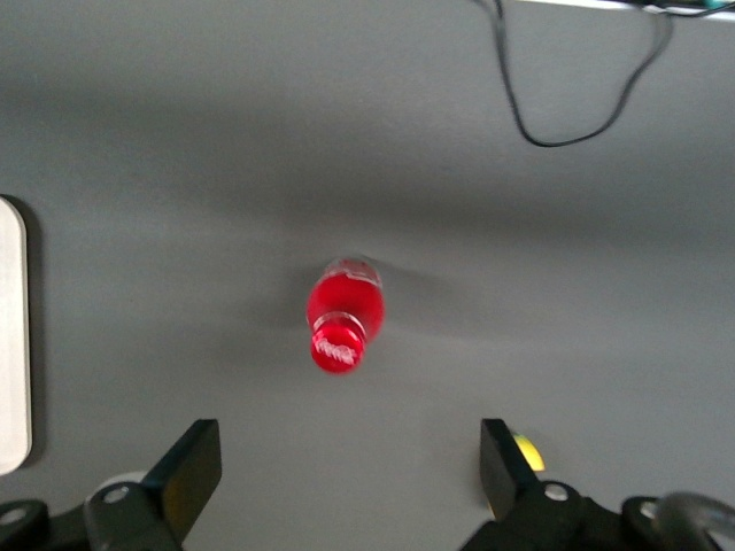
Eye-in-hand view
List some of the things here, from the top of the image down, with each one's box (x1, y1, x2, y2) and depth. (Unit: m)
white tray: [0, 197, 32, 475], 0.415 m
red plastic bottle: [307, 258, 385, 374], 0.253 m

